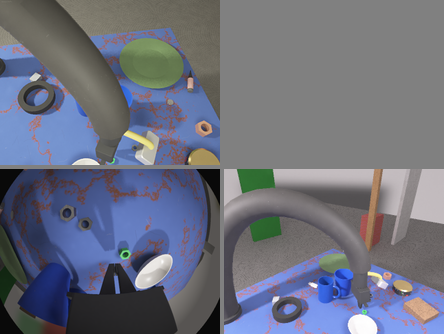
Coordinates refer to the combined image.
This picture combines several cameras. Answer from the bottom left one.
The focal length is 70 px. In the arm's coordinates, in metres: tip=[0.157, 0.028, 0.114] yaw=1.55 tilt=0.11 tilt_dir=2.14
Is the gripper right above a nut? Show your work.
Nut: pixel (126, 255)
Spot straight below the gripper: (112, 259)
Offset right in the image ≈ 0.021 m
Offset up in the image ≈ 0.008 m
Image right, in the arm's axes = (cos(yaw), sin(yaw)) = (cos(1.55), sin(1.55)) = (0.021, 1.000)
Image up, in the arm's axes = (-sin(yaw), cos(yaw)) = (-1.000, 0.021)
Move = offset right × image right + offset up × image up = 0.021 × (0.021, 1.000) + 0.008 × (-1.000, 0.021) = (-0.008, 0.021) m
Target = tip + move = (0.157, 0.028) + (-0.008, 0.021) = (0.149, 0.049) m
Length of the move = √((-0.008)² + 0.021²) = 0.022 m
Lined up (within 0.02 m)? 0.022 ≥ 0.02, so no
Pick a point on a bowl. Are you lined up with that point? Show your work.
Bowl: pixel (153, 271)
Spot straight below the gripper: (112, 259)
Offset right in the image ≈ 0.101 m
Offset up in the image ≈ -0.044 m
Image right, in the arm's axes = (cos(yaw), sin(yaw)) = (cos(1.55), sin(1.55)) = (0.021, 1.000)
Image up, in the arm's axes = (-sin(yaw), cos(yaw)) = (-1.000, 0.021)
Move = offset right × image right + offset up × image up = 0.101 × (0.021, 1.000) + (-0.044) × (-1.000, 0.021) = (0.046, 0.100) m
Target = tip + move = (0.157, 0.028) + (0.046, 0.100) = (0.203, 0.128) m
Length of the move = √(0.046² + 0.100²) = 0.110 m
Lined up (within 0.02 m)? 0.110 ≥ 0.02, so no
